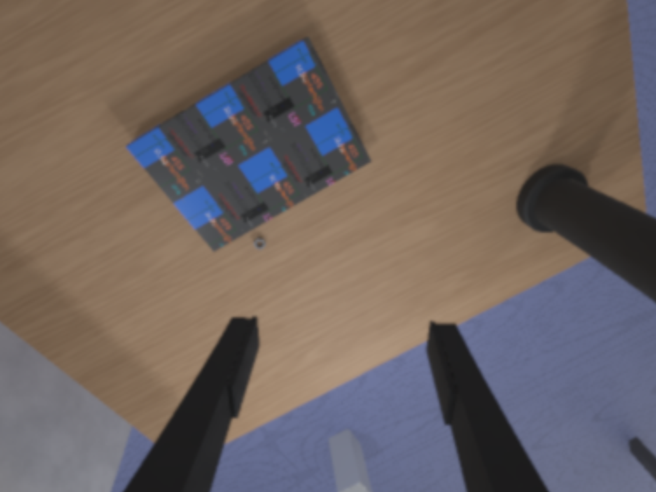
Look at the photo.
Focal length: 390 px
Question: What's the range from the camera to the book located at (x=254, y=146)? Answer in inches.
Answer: 15.2in

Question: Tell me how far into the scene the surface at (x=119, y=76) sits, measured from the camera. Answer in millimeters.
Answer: 360mm

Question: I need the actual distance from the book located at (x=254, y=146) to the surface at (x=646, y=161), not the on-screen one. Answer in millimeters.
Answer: 1740mm

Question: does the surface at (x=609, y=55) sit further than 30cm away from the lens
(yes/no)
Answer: yes

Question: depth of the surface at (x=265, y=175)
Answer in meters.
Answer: 0.401m

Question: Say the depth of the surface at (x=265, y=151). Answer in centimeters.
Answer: 38.9cm

